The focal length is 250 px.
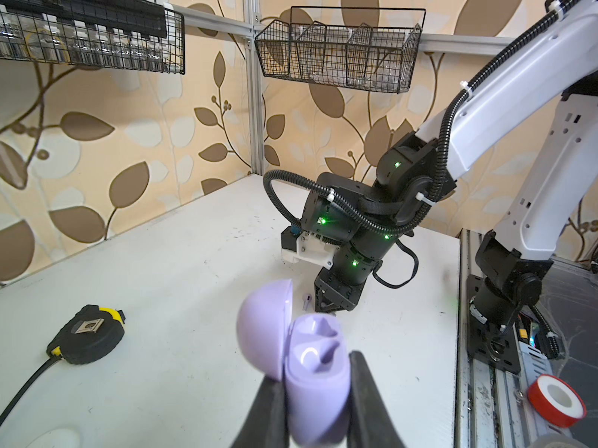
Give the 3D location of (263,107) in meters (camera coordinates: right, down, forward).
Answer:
(-0.118, -0.377, 0.881)

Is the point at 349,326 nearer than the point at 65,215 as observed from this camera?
Yes

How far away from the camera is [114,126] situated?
0.563 m

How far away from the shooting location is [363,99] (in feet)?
2.276

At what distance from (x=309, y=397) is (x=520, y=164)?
740 mm

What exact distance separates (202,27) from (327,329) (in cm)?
80.4

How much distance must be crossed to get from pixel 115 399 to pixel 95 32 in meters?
0.452

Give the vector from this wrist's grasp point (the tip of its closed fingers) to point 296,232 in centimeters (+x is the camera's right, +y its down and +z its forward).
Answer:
(-0.9, -3.8, 29.4)

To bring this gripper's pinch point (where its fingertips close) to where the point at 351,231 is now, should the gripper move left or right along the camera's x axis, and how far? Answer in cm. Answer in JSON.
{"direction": "right", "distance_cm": 5.8}

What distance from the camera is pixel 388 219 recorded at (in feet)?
0.955

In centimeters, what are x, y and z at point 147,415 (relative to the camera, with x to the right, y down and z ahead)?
(-17.5, 21.0, 30.8)

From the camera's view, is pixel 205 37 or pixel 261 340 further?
pixel 205 37

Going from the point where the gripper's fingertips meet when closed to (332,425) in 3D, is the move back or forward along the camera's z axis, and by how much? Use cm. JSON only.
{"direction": "back", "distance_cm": 3.2}

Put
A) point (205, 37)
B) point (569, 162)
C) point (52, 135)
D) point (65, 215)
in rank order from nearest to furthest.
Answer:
point (569, 162)
point (52, 135)
point (65, 215)
point (205, 37)

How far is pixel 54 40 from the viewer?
1.118ft

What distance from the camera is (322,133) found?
80.0 centimetres

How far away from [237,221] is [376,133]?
1.485ft

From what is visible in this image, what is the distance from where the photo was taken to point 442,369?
35.1cm

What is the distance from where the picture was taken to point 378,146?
0.722m

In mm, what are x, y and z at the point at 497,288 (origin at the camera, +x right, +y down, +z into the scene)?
(325, 99, 382)

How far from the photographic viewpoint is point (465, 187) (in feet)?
2.089

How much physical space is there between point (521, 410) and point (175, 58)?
735 mm

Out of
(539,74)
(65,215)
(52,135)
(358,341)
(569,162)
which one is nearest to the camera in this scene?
(539,74)

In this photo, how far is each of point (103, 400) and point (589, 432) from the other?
0.601m

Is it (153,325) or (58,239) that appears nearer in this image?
(153,325)

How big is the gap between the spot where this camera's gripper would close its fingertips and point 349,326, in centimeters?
34.3

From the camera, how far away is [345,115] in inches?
29.09
